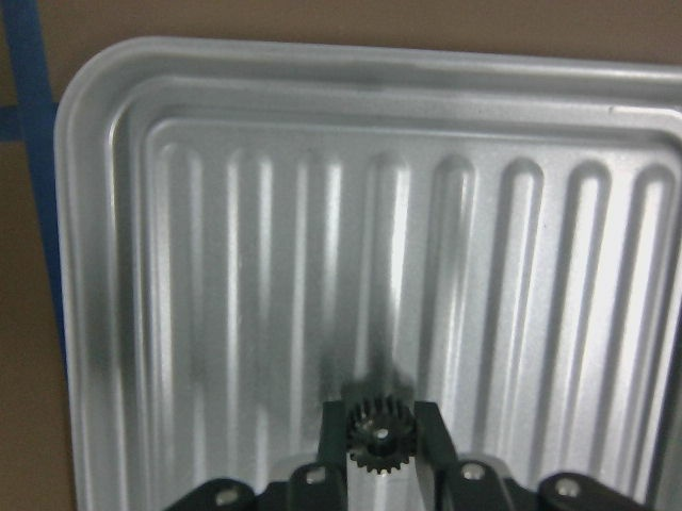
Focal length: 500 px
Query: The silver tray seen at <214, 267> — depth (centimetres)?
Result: 15.0 centimetres
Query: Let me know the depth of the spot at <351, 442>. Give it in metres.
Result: 0.131 metres
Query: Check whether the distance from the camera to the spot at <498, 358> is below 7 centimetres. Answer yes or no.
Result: no
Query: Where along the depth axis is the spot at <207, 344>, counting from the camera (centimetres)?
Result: 15.5 centimetres
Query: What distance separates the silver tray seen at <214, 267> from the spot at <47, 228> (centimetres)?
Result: 5.1 centimetres
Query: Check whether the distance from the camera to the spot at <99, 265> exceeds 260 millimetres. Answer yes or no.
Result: no
